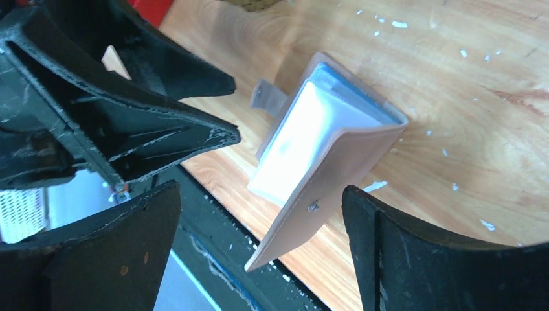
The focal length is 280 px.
**How far off is the tan cover at (357, 147) from the hand's fingertips?
Options: 5.4 centimeters | 7.7 centimeters | 11.0 centimeters**
5.4 centimeters

